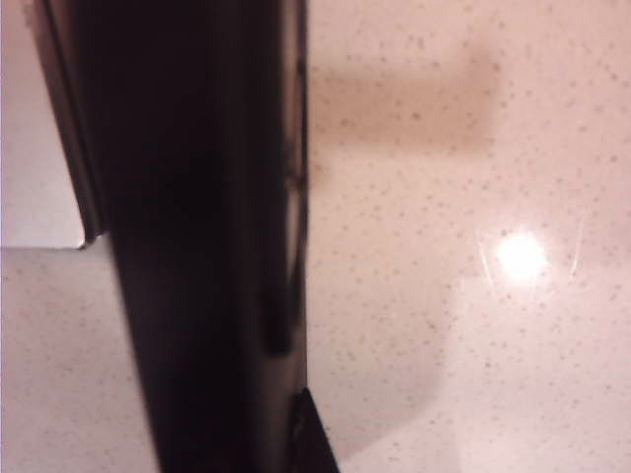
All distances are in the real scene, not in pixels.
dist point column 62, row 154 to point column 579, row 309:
13.4 cm
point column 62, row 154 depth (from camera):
9.3 cm
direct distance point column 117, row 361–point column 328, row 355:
6.7 cm
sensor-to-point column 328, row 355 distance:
13.6 cm
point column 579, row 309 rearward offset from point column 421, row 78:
2.3 cm
